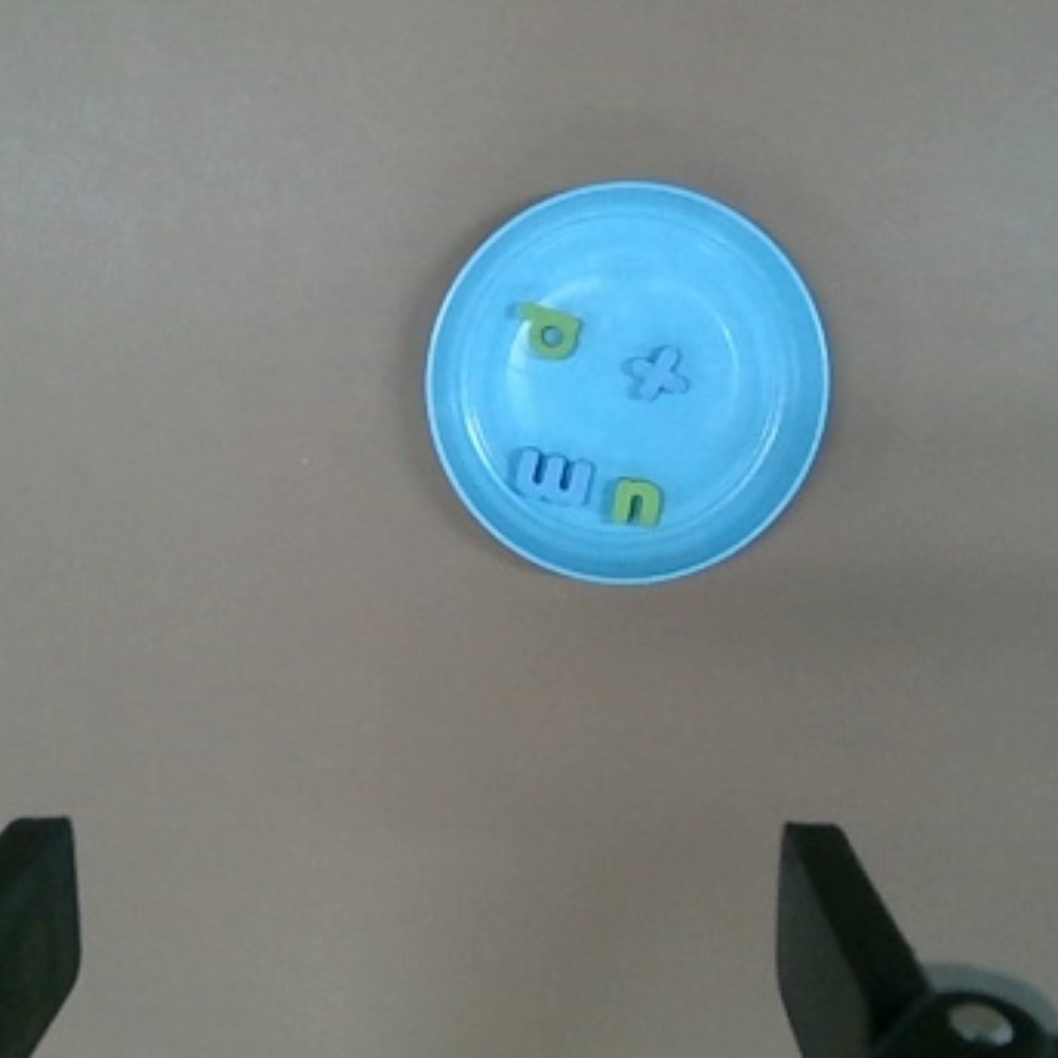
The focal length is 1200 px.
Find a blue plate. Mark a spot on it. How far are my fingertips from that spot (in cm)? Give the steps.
Where the fingertips would meet: at (427, 891), depth ≈ 16.4 cm
Blue plate: at (625, 382), depth ≈ 61.2 cm
Forward = object depth - fingertip depth = 61.2 - 16.4 = 44.8 cm
Right of the fingertips ≈ 7.4 cm
Down from the fingertips ≈ -9.2 cm
Distance = √(forward² + right² + down²) = √(44.8² + 7.4² + (-9.2)²) = 46.3 cm
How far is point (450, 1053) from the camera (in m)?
0.666
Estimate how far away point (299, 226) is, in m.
0.607
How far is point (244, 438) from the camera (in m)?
0.621
